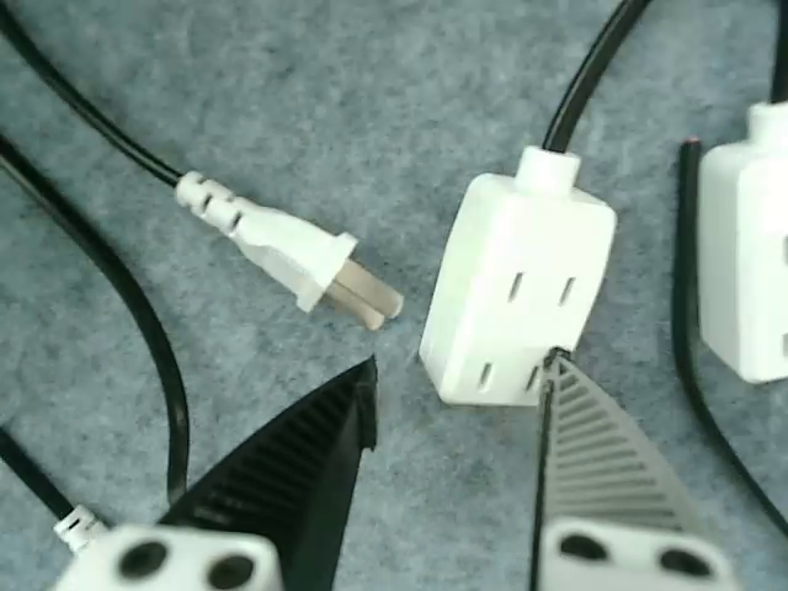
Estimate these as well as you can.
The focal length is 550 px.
Q: Provide the 3D position vector of the white two-prong plug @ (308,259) in the camera's frame, axes x right, y down, z forward, in m.
A: (-0.018, -0.007, 0.115)
